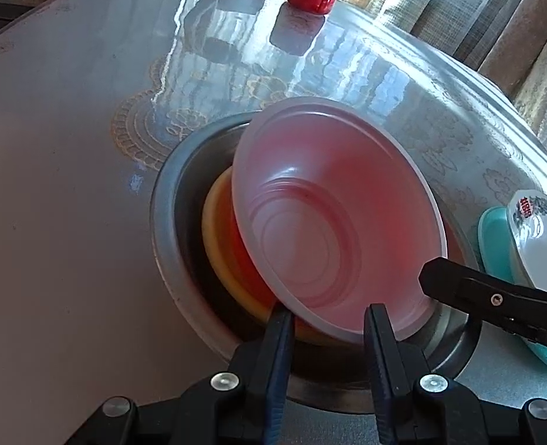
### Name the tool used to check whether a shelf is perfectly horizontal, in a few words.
A spirit level

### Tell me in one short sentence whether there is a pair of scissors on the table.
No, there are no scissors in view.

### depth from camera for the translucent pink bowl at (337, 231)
approx. 19.3 centimetres

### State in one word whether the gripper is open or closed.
Open

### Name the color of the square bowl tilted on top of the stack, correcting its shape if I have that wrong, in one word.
Round

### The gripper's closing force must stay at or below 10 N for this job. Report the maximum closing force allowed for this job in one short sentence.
The maximum closing force allowed is 10 N.

